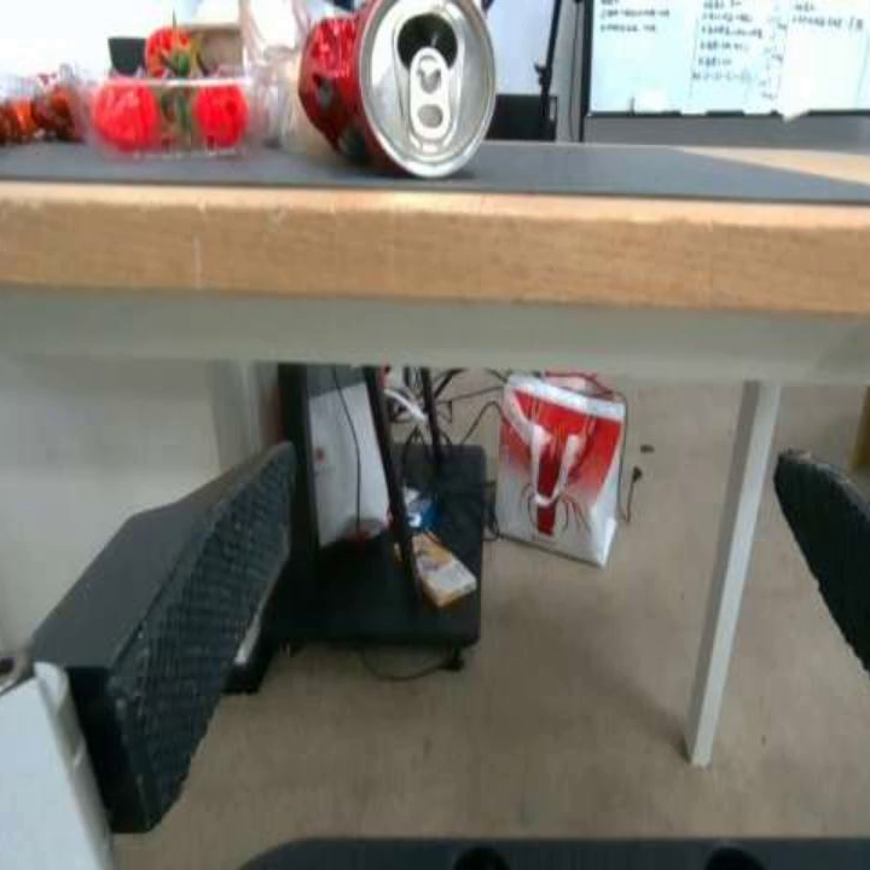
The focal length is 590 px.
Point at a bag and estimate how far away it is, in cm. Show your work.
Location: (563, 424)
Endpoints: (499, 464), (618, 472)
Apparent size = sqrt((618 - 499)^2 + (472 - 464)^2) = 119 px
Real size: about 28.9 cm
Distance = focal length * real size / apparent size = 590 * 28.9 / 119 = 143.3 cm
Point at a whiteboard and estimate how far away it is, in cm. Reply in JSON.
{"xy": [663, 56], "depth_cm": 233.9}
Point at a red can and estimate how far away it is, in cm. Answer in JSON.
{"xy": [398, 76], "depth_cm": 21.5}
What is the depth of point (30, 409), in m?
0.924
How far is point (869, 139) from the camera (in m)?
2.684
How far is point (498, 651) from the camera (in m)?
1.184
